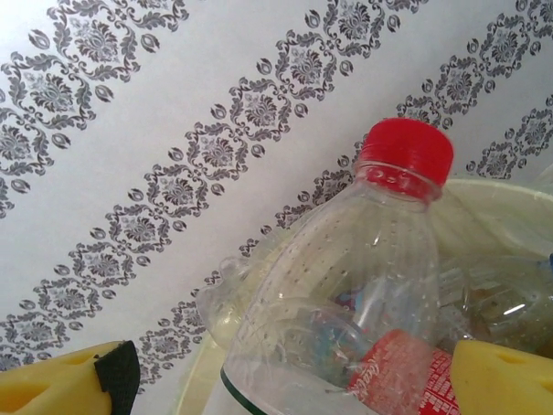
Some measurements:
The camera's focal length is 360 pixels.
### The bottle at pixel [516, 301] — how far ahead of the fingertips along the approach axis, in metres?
About 0.074 meters.

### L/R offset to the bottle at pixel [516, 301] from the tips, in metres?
My estimate is 0.112 meters to the right.

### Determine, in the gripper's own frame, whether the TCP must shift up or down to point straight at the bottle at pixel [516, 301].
Shift down.

